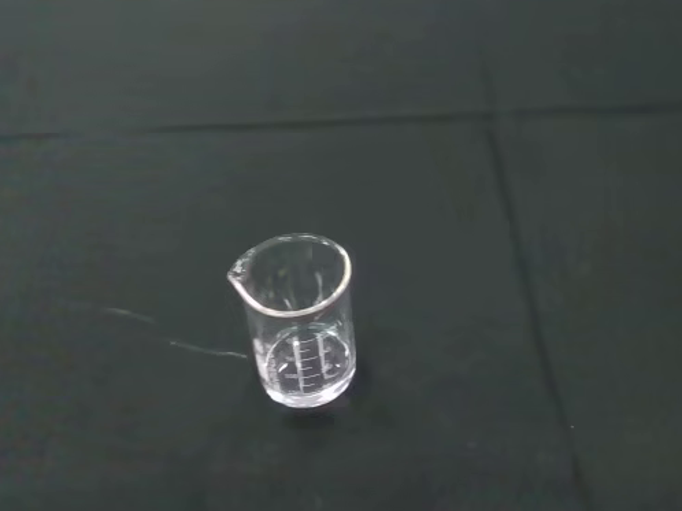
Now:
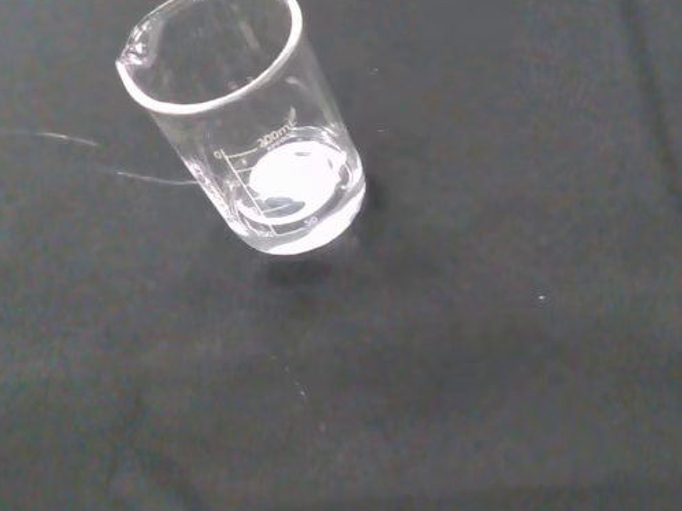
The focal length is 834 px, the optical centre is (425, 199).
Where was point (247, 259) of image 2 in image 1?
[274, 409]
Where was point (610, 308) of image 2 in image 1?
[511, 452]
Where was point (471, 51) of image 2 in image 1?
[422, 277]
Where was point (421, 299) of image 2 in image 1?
[394, 441]
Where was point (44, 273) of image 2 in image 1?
[123, 410]
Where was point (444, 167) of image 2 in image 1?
[407, 355]
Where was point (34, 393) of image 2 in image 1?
[125, 494]
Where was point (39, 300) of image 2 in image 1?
[121, 429]
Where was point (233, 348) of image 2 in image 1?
[269, 468]
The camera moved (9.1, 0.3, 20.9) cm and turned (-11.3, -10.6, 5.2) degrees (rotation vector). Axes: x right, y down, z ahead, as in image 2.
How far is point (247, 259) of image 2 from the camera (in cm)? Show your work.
Match in image 1: (274, 409)
Lens distortion: small
Corrected for the turn = (274, 409) rotated by (11.3, 10.6, -5.2) degrees = (444, 244)
Disparity in x = 444 - 247 = 197 px
Pixels from centre = 444 - 425 = 19 px
Depth = (focal length * move right - pixels from centre * move ahead) / disparity = (834 * 9.1 - 19 * 20.9) / 197 = (7589.4 - 397.1) / 197 = 7192.3 / 197 = 36.5 cm
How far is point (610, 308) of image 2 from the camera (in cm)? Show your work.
Match in image 1: (511, 452)
Lens distortion: small
Corrected for the turn = (511, 452) rotated by (11.3, 10.6, -5.2) degrees = (681, 271)
Disparity in x = 681 - 610 = 71 px
Pixels from centre = 681 - 425 = 256 px
Depth = (focal length * move right - pixels from centre * move ahead) / disparity = (834 * 9.1 - 256 * 20.9) / 71 = (7589.4 - 5350.4) / 71 = 2239 / 71 = 31.5 cm
